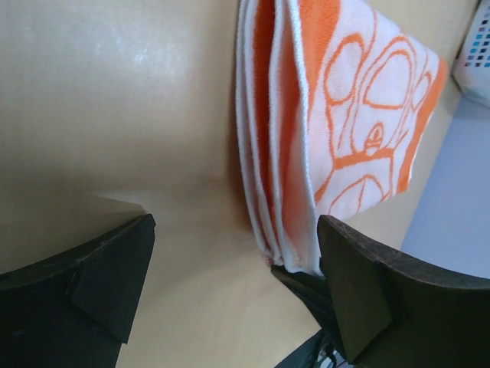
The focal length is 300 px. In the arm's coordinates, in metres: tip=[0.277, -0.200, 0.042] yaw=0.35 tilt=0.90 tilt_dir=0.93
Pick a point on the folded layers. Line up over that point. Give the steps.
Folded layers: pixel (263, 153)
Going straight down, the gripper lands at: (196, 200)
Offset right in the image ≈ 0.032 m
Offset up in the image ≈ 0.024 m
Image right, in the arm's axes = (cos(yaw), sin(yaw)) = (cos(0.35), sin(0.35)) = (0.939, 0.343)
Image up, in the arm's axes = (-sin(yaw), cos(yaw)) = (-0.343, 0.939)
Move = offset right * image right + offset up * image up = 0.032 * (0.939, 0.343) + 0.024 * (-0.343, 0.939) = (0.022, 0.034) m
New position = tip + move = (0.277, -0.200) + (0.022, 0.034) = (0.299, -0.166) m
Distance to move = sqrt(0.022^2 + 0.034^2) = 0.040 m
Already lined up (within 0.02 m)? 0.040 >= 0.02, so no
